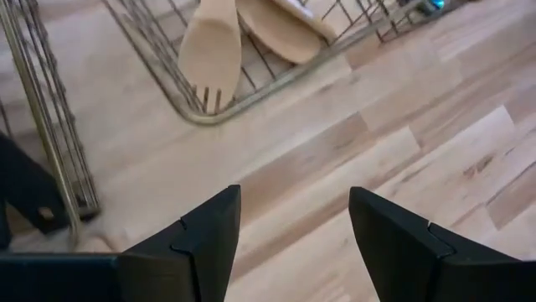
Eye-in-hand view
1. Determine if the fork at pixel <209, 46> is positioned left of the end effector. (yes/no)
Yes.
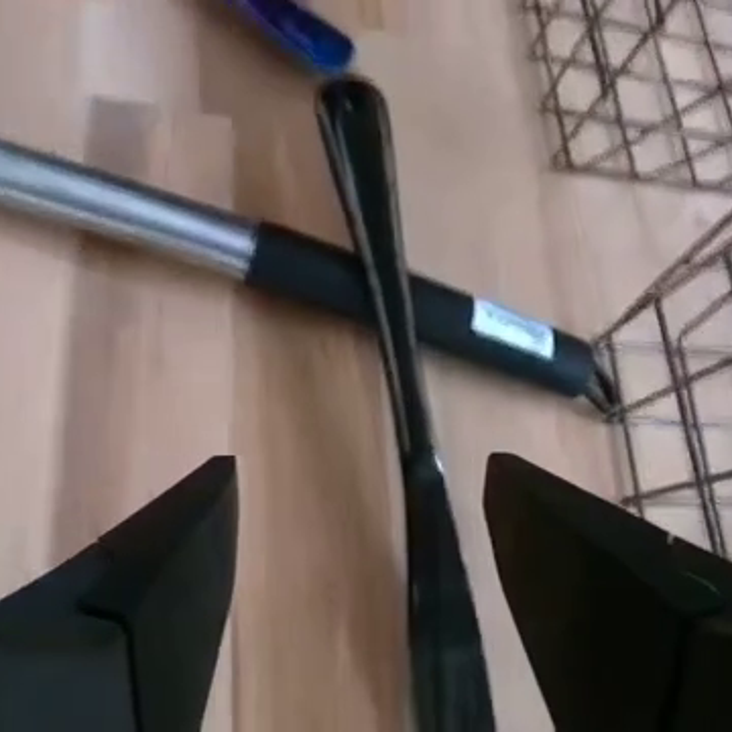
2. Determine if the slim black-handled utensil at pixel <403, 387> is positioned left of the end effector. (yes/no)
No.
